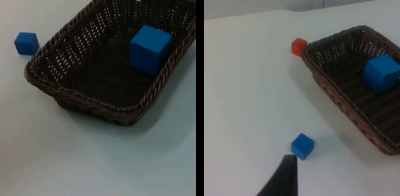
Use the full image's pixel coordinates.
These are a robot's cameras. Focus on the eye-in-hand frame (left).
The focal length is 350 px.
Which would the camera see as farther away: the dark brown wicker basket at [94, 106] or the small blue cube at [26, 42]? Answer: The small blue cube, I'd say.
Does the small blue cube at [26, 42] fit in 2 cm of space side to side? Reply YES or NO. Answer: NO
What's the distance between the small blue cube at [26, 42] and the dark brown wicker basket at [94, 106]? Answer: Just about 23.0 cm.
